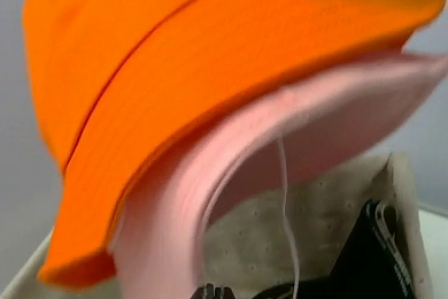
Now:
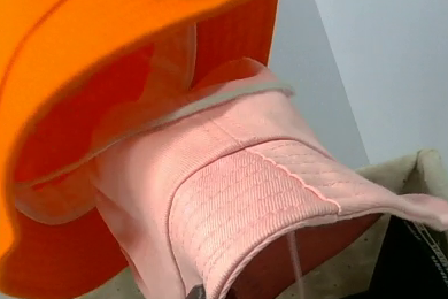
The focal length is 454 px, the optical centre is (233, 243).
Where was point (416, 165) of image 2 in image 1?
[386, 165]
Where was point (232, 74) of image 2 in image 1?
hidden
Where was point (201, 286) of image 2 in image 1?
moved
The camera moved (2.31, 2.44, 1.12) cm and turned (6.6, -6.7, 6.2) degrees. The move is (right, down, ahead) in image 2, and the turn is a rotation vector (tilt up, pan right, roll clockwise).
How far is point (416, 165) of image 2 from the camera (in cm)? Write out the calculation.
Same point in image 1: (386, 165)
Lens distortion: small
Corrected for the turn = (386, 165) rotated by (-6.6, 6.7, -6.2) degrees = (438, 196)
Disparity in y = 196 - 165 = 31 px
Pixels from centre = 196 - 243 = -47 px
Depth = (focal length · move down - pixels from centre · move ahead) / disparity = (454 · 2.44 - (-47) · 1.12) / 31 = (1107.76 - (-52.64)) / 31 = 1160.4 / 31 = 37.4 cm
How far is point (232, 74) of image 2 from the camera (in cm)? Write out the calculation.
Same point in image 1: hidden, so can't triangulate
Depth by eye ≈ 19.2 cm
